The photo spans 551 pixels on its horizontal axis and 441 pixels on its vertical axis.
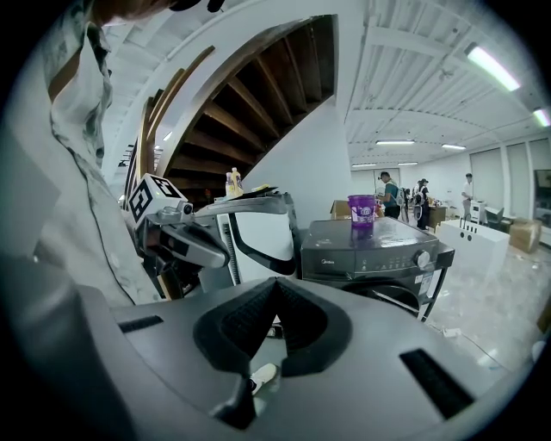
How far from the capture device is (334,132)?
5.300 ft

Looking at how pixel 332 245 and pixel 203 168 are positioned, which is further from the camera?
pixel 203 168

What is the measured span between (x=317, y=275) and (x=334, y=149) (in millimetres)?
1812

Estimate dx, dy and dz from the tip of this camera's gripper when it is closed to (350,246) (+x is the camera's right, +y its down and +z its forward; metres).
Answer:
(0.291, 0.063, 0.358)

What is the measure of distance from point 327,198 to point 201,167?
1.701 metres

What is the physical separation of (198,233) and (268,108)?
168.0cm

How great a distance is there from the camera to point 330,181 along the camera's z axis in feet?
5.832

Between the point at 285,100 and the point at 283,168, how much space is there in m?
0.929

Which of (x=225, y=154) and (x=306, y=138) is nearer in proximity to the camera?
(x=225, y=154)

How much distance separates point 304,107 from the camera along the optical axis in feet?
4.805

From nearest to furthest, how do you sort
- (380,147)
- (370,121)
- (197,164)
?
(197,164)
(370,121)
(380,147)

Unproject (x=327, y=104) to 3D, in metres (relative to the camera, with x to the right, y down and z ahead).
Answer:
(0.739, -1.687, 1.518)

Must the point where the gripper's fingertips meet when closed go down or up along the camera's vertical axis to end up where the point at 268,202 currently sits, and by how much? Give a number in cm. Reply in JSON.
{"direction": "up", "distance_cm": 13.6}

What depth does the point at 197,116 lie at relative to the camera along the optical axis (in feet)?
2.377

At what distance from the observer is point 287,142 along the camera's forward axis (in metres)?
1.785

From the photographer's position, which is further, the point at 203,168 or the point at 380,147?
the point at 380,147

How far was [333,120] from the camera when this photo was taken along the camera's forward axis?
61.91 inches

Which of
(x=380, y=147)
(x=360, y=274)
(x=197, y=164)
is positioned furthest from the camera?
(x=380, y=147)

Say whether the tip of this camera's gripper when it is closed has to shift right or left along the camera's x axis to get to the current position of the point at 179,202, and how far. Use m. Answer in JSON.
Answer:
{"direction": "left", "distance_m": 0.163}

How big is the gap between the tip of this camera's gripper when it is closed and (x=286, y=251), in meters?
0.702

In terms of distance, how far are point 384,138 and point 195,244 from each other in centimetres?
484.6

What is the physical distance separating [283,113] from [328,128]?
710 mm

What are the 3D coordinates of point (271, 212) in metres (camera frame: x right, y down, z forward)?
(-0.037, -0.027, 0.736)

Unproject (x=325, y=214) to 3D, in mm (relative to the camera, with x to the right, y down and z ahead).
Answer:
(696, -46, 1872)

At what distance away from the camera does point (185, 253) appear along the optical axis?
15.3 centimetres

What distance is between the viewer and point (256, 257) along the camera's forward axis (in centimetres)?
71.8

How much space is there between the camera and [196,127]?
91.2 centimetres
